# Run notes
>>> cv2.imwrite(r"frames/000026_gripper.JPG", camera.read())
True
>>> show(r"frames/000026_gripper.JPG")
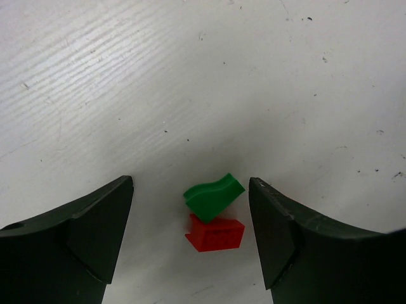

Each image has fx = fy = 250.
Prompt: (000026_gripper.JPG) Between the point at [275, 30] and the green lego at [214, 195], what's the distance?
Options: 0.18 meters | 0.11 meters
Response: 0.11 meters

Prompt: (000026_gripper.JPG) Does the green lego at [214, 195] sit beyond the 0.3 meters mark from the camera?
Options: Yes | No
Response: No

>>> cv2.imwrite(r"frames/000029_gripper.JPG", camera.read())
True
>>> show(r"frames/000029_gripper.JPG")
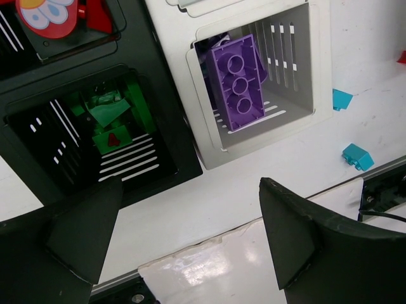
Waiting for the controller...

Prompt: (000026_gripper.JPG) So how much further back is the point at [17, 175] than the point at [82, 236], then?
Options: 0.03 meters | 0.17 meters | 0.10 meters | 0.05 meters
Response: 0.05 meters

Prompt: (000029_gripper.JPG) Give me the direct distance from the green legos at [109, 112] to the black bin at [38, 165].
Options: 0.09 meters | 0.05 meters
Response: 0.09 meters

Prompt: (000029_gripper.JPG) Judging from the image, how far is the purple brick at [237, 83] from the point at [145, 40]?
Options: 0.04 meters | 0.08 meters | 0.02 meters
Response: 0.08 meters

